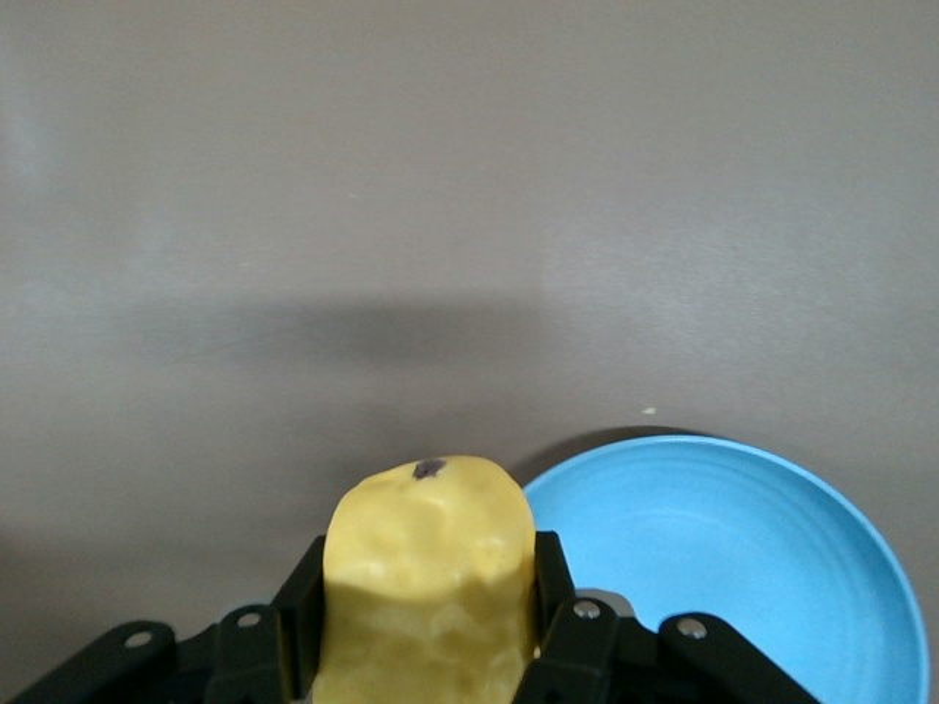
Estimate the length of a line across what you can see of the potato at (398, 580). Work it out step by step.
Real size ≈ 4.9 cm
Edges: (323, 580), (534, 580)
Size in the image = 534 − 323 = 211 px
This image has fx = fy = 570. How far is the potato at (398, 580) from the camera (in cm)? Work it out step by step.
Depth = focal length × real size ÷ size in the image = 570 × 4.9 ÷ 211 = 13.2 cm
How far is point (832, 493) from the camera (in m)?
0.228
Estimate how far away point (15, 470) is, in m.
0.312
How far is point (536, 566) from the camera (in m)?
0.137
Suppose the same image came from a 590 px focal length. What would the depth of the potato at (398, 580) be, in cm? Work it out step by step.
Depth = focal length × real size ÷ size in the image = 590 × 4.9 ÷ 211 = 13.7 cm
